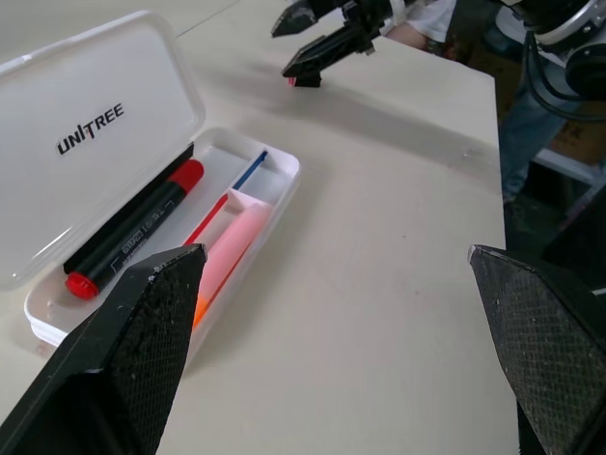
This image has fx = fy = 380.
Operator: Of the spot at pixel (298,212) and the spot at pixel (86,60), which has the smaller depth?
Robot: The spot at pixel (86,60) is the nearer one.
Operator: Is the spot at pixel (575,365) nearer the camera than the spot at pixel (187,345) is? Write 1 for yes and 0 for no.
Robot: 1
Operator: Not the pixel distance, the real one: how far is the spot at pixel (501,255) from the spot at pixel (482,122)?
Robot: 17.8 inches or so.
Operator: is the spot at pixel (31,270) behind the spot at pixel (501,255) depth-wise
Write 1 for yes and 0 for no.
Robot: 1
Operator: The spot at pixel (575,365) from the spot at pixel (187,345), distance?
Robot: Estimated: 3.0 inches.
